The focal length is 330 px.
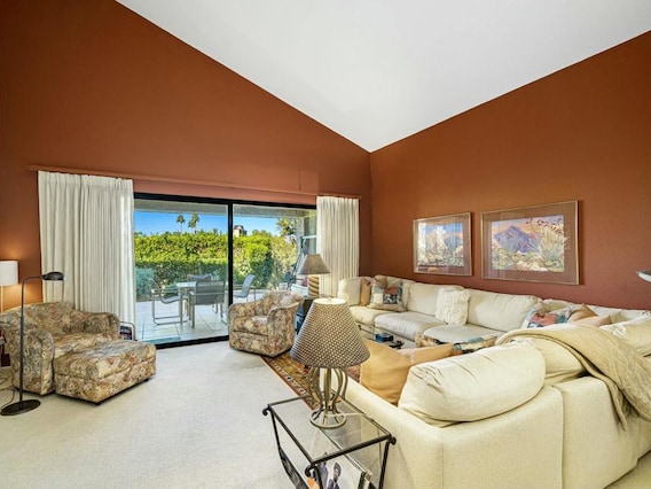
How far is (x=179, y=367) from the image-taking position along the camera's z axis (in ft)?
12.8

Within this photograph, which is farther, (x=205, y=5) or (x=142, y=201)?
(x=142, y=201)

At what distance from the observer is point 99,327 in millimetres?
3755

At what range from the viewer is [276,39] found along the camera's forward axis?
408 centimetres

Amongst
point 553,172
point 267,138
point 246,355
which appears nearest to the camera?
point 553,172

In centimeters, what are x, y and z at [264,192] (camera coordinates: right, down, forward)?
(-100, -84, 535)

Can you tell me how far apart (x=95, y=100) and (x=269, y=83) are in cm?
236

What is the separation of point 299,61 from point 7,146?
144 inches

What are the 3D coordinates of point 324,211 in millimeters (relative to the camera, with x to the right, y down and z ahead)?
(-18, -566, 5764)

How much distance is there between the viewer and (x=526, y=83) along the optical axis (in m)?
3.75

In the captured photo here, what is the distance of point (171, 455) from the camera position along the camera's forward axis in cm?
228

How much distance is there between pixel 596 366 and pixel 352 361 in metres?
1.39

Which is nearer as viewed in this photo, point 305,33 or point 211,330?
point 305,33

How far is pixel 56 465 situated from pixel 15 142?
144 inches

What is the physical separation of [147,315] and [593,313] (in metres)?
5.15

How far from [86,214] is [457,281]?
4937mm

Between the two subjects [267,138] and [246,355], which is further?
[267,138]

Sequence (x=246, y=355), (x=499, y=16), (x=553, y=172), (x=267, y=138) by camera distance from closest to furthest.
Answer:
(x=499, y=16) < (x=553, y=172) < (x=246, y=355) < (x=267, y=138)

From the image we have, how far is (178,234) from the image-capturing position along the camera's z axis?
4.83 m

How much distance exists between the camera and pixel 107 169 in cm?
424

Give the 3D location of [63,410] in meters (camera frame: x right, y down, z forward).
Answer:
(-2.33, 1.47, 2.87)

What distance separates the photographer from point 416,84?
13.7 feet

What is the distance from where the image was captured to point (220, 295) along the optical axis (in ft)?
16.8
